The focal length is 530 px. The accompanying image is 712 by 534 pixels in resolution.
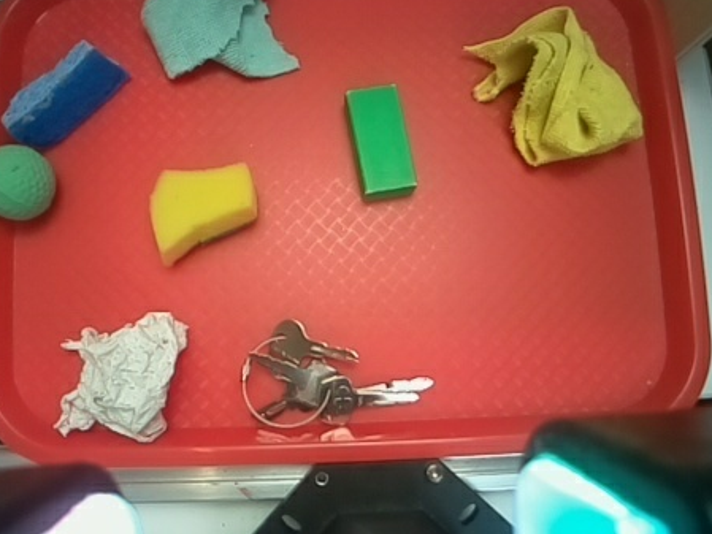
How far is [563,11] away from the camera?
30.6cm

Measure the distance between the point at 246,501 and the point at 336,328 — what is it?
0.350 ft

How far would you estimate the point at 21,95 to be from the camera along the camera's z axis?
0.284 m

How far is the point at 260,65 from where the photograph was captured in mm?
310

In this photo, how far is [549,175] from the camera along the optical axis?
31.1 cm

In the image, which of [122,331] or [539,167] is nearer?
[122,331]

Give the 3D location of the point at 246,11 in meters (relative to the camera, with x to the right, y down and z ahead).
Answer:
(-0.064, -0.151, 0.312)

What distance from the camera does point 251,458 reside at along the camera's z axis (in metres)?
0.265

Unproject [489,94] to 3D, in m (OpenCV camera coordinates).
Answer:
(0.077, -0.101, 0.313)

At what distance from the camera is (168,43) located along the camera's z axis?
0.981ft

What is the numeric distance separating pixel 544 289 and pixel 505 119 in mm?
102

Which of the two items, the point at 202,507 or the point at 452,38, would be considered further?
the point at 452,38

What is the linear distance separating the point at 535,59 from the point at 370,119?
0.305 ft

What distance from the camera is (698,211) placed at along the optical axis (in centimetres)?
29.9

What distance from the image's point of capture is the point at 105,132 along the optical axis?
30.5cm

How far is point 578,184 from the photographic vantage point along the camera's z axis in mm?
311

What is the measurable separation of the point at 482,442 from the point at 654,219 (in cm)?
16.6

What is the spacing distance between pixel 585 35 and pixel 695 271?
0.485 feet

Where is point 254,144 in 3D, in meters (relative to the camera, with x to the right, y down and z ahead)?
(-0.058, -0.071, 0.306)

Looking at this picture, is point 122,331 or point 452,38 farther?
point 452,38

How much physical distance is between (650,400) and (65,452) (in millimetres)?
324
